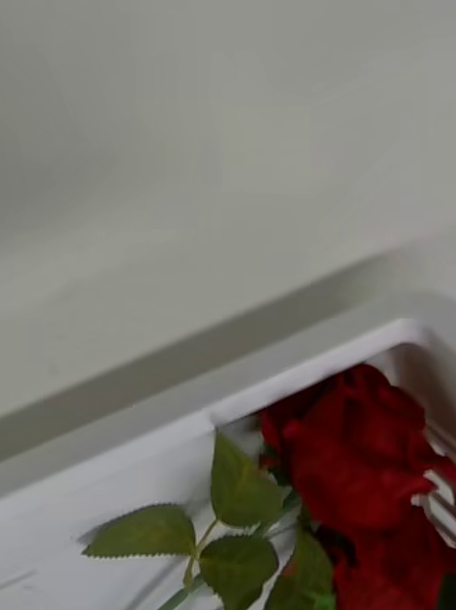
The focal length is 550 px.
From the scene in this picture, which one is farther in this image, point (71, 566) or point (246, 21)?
point (71, 566)

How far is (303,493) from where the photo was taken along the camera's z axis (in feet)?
0.788

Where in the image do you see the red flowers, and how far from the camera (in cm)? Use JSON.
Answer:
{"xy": [368, 485], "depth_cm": 22.2}

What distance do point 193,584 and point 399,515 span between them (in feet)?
0.412

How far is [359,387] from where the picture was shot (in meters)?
0.239

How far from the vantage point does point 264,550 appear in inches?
9.95

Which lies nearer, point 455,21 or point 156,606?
point 455,21

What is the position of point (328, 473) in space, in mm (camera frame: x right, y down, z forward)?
(41, 70, 227)

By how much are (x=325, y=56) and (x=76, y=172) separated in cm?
11.2

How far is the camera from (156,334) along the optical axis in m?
0.252

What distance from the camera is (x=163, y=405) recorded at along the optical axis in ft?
0.767

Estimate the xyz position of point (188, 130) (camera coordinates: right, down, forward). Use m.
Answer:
(-0.016, -0.071, 0.224)

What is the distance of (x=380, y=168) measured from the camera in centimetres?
25.3

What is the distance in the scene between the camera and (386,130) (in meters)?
0.248

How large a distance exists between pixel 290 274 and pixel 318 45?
0.319 ft

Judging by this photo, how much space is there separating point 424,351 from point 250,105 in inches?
5.06

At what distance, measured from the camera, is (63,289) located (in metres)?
0.233
